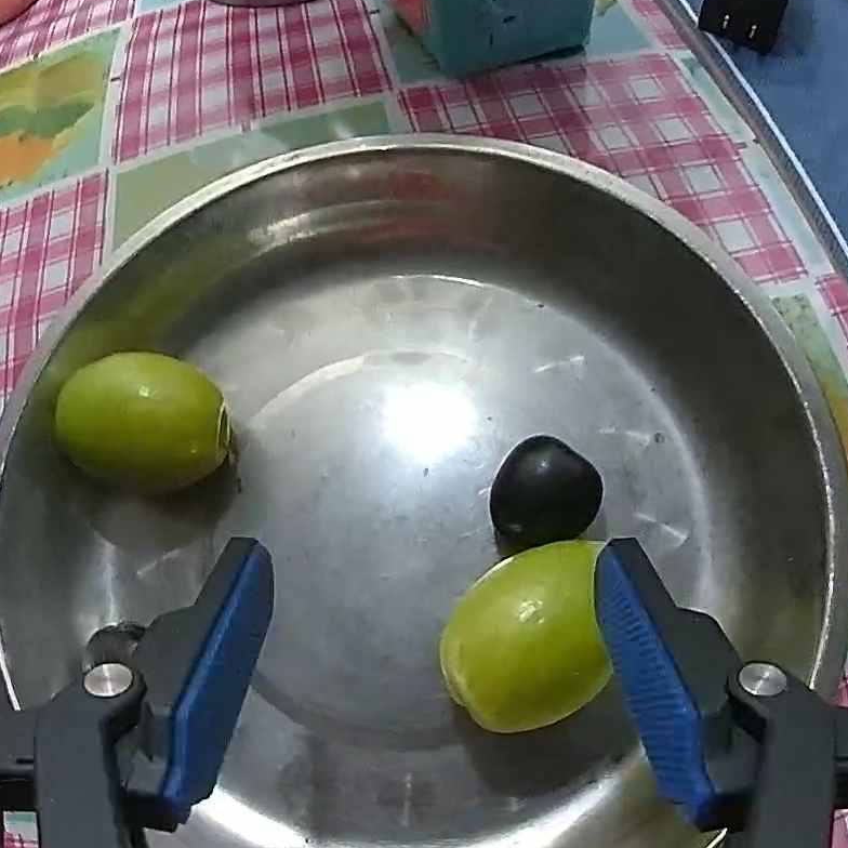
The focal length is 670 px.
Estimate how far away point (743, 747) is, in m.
0.06
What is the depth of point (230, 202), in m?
0.20
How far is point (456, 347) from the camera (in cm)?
20.3
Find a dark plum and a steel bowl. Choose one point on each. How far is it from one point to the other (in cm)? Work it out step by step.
Dark plum: at (546, 490), depth: about 16.1 cm
Steel bowl: at (757, 331), depth: about 16.4 cm
Offset across the image: about 7.2 cm
Depth offset = 16.4 - 16.1 = 0.3 cm
Total distance = sqrt(offset across the image^2 + depth offset^2) = sqrt(7.2^2 + 0.3^2) = 7.2 cm
